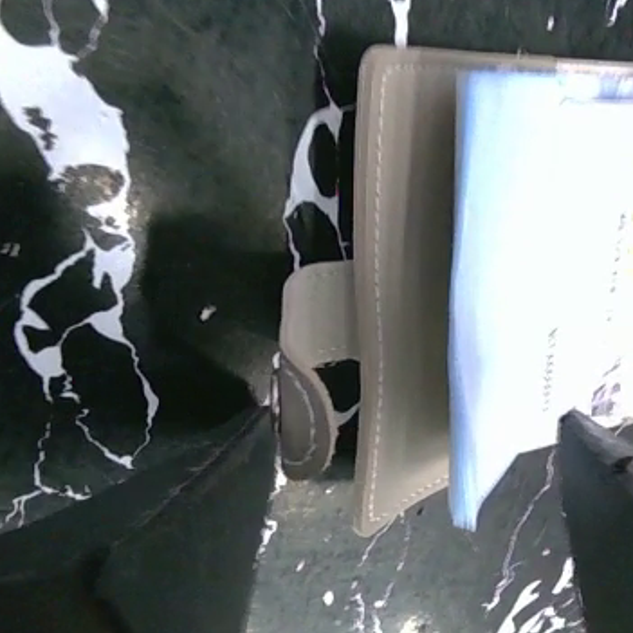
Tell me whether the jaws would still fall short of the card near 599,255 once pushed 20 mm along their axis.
Yes.
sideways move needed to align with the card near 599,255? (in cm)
4.7 cm right.
